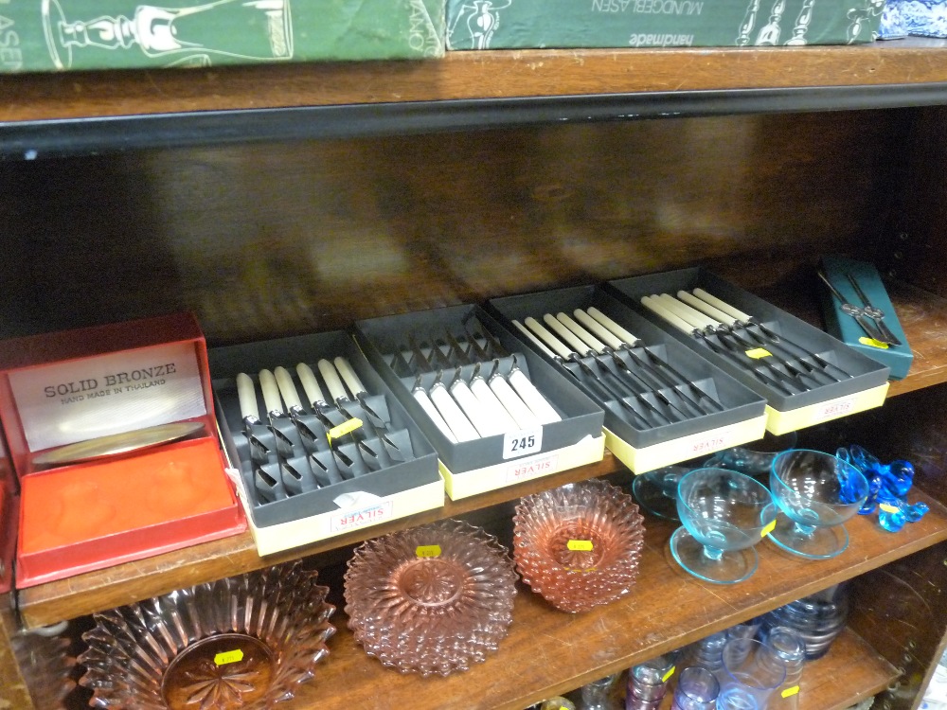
From the image, the width of the teal green box near <849, 323> is estimated at 6.0 cm.
The distance of the teal green box near <849, 323> from the blue glass dish near <814, 502> is about 16.8 cm.
From the image, the width of the blue glass dish near <814, 502> is estimated at 9.6 cm.
The width across the fluted pink glass dish near <430, 597> works out to 13.4 cm.
Tip to tip, the knife set in box near <759, 347> measures about 23.7 cm.
